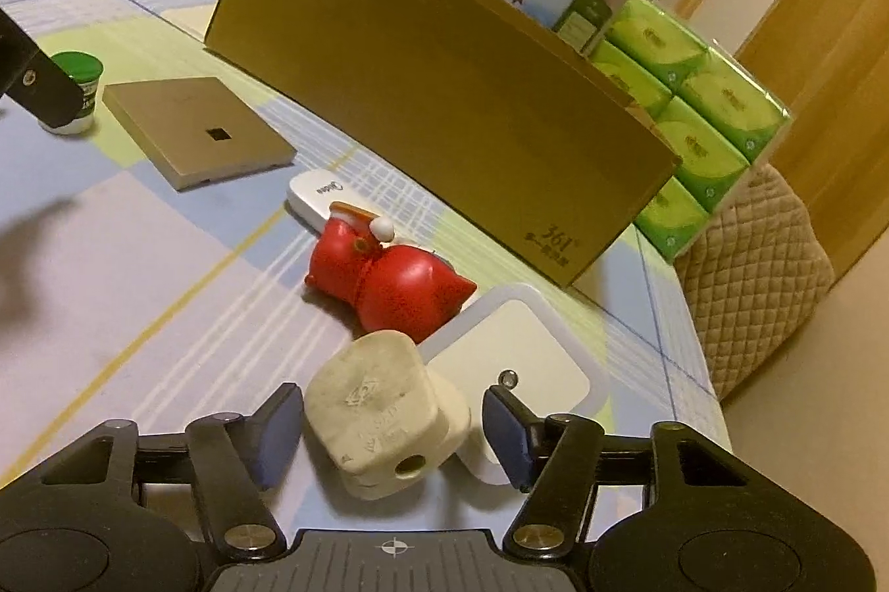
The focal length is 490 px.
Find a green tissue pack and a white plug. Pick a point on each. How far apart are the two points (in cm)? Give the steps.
Green tissue pack: at (616, 64), depth: about 55.1 cm
White plug: at (385, 418), depth: about 13.2 cm
Offset in the image plane: about 42.9 cm
Depth offset = 55.1 - 13.2 = 41.9 cm
Straight-line distance = sqrt(offset in the image plane^2 + depth offset^2) = sqrt(42.9^2 + 41.9^2) = 60.0 cm
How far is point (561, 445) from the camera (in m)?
0.084
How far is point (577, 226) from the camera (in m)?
0.315
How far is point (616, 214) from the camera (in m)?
0.301
